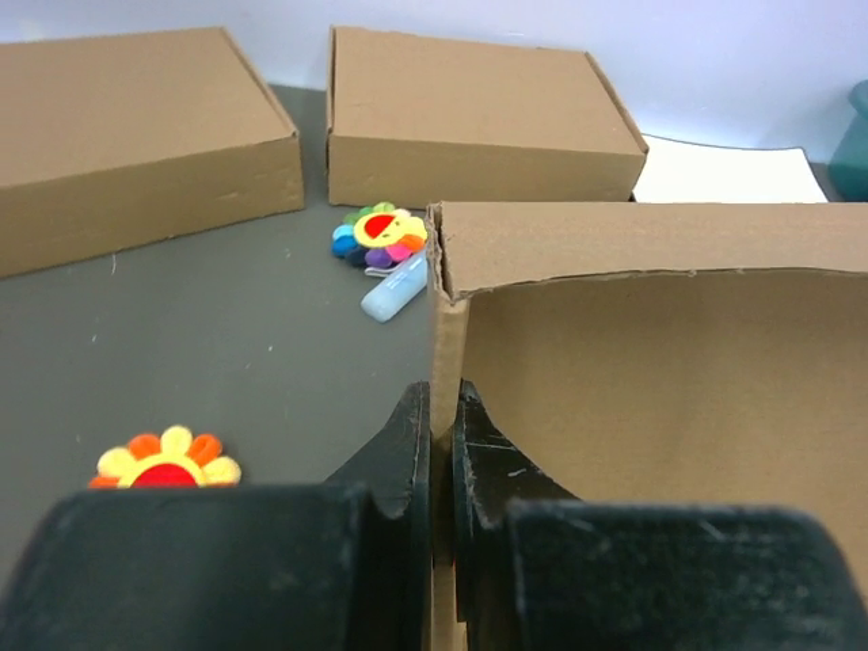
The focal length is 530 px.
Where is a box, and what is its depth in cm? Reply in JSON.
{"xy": [143, 139], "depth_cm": 35.1}
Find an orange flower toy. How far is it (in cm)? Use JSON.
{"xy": [172, 460], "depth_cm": 26.1}
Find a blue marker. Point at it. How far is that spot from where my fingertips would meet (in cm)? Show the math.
Where the fingertips would meet: pixel (444, 394), depth ≈ 14.9 cm
Blue marker: pixel (399, 288), depth ≈ 36.4 cm
Forward = object depth − fingertip depth = 36.4 − 14.9 = 21.5 cm
Right of the fingertips ≈ -2.9 cm
Down from the fingertips ≈ -4.5 cm
Distance = √(forward² + right² + down²) = √(21.5² + (-2.9)² + (-4.5)²) = 22.2 cm
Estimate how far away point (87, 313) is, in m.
0.331
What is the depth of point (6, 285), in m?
0.335
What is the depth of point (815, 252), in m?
0.123
